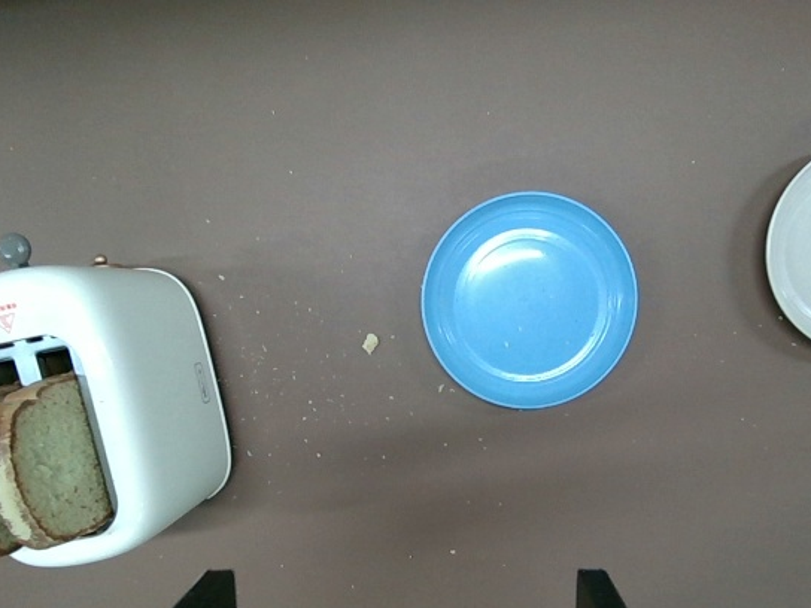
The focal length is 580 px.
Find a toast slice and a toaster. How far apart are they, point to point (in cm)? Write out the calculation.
Toast slice: at (38, 446), depth: about 37.0 cm
Toaster: at (120, 327), depth: about 42.6 cm
Difference across the image: about 8.3 cm
Depth difference = 42.6 - 37.0 = 5.6 cm
Distance = sqrt(difference across the image^2 + depth difference^2) = sqrt(8.3^2 + 5.6^2) = 10.0 cm
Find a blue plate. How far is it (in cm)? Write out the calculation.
Pixel: (531, 289)
Opposite edges: (422, 300), (637, 300)
Apparent span = 637 - 422 = 215 px
Physical span: about 19.8 cm
Distance = focal length * physical span / apparent span = 580 * 19.8 / 215 = 53.4 cm
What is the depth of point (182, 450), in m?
0.475
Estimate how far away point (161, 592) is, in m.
0.598
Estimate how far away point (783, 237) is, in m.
0.530
